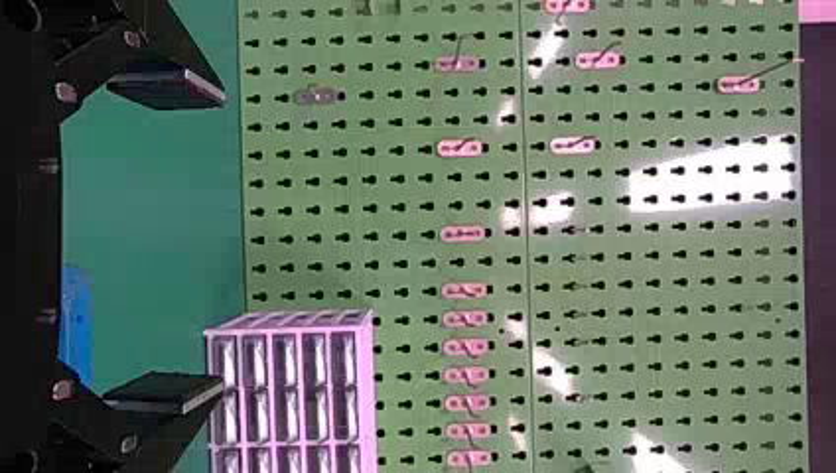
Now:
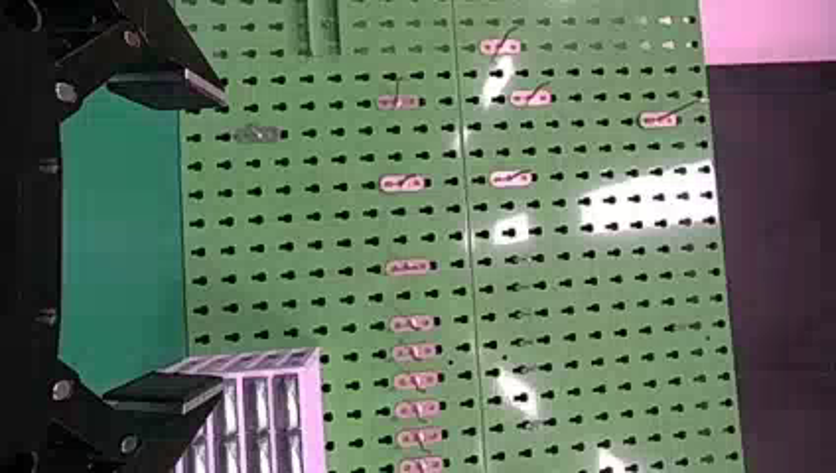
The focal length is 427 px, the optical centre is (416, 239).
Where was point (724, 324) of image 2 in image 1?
[797, 307]
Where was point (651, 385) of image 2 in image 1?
[711, 365]
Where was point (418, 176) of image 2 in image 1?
[476, 140]
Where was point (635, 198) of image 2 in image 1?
[707, 169]
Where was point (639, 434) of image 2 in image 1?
[695, 415]
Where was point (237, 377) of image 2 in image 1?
[296, 332]
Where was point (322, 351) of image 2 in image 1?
[374, 313]
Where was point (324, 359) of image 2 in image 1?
[376, 321]
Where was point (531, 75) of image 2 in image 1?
[599, 36]
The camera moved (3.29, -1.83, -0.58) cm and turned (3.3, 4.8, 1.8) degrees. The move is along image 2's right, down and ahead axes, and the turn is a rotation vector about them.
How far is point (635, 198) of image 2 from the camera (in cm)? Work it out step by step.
In image 1: (707, 169)
Lens distortion: small
Corrected for the turn = (707, 169) rotated by (-3.3, -4.8, -1.8) degrees = (654, 189)
Disparity in x = 654 - 635 = 19 px
Pixels from centre = 654 - 416 = 238 px
Depth = (focal length * move right - pixels from centre * move ahead) / disparity = (427 * 3.29 - 238 * (-0.58)) / 19 = (1404.83 - (-138.04)) / 19 = 1542.87 / 19 = 81.2 cm
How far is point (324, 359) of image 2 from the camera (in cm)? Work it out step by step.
In image 1: (376, 321)
Lens distortion: small
Corrected for the turn = (376, 321) rotated by (-3.3, -4.8, -1.8) degrees = (342, 350)
Disparity in x = 342 - 324 = 18 px
Pixels from centre = 342 - 416 = -74 px
Depth = (focal length * move right - pixels from centre * move ahead) / disparity = (427 * 3.29 - (-74) * (-0.58)) / 18 = (1404.83 - 42.92) / 18 = 1361.91 / 18 = 75.7 cm
